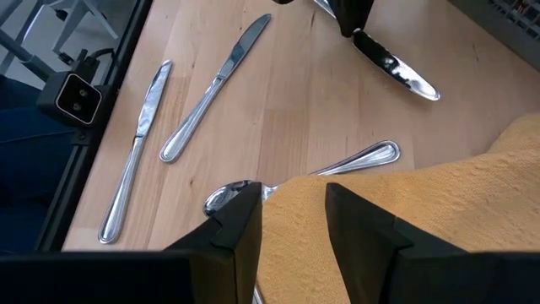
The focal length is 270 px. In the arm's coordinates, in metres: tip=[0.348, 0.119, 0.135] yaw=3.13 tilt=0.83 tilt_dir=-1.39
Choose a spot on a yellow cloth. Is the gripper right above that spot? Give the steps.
Yellow cloth: pixel (439, 210)
Spot straight below the gripper: (311, 236)
Error right in the picture ≈ 0.092 m
Error up in the picture ≈ 0.016 m
Picture right, in the arm's axes = (cos(yaw), sin(yaw)) = (cos(3.13), sin(3.13)) = (-1.000, 0.012)
Picture up, in the arm's axes = (-sin(yaw), cos(yaw)) = (-0.012, -1.000)
Move = error right × picture right + error up × picture up = 0.092 × (-1.000, 0.012) + 0.016 × (-0.012, -1.000) = (-0.092, -0.015) m
Target = tip + move = (0.348, 0.119) + (-0.092, -0.015) = (0.256, 0.104) m
Length of the move = √((-0.092)² + (-0.015)²) = 0.093 m
Lined up (within 0.02 m)? 0.093 ≥ 0.02, so no
